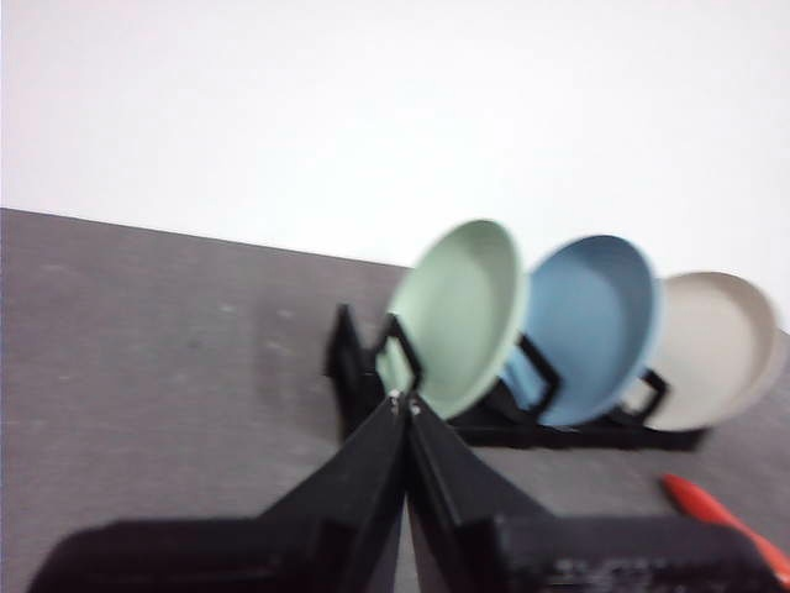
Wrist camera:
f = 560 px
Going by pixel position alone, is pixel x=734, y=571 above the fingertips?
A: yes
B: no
B
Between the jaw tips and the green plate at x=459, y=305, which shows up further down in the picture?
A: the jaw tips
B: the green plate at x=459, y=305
A
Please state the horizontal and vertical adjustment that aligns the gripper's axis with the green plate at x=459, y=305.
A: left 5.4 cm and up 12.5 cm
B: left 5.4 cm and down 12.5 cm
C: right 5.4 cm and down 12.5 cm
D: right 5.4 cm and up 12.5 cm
C
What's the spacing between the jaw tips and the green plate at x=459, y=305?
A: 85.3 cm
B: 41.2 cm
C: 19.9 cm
B
